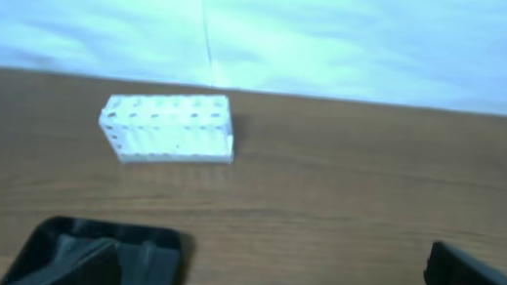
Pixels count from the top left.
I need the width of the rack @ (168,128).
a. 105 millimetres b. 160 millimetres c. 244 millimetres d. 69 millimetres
a
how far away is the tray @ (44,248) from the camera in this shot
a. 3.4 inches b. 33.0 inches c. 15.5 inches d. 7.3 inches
c
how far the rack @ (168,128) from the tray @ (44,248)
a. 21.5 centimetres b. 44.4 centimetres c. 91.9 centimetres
a
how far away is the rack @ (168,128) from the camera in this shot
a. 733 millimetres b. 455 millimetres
b
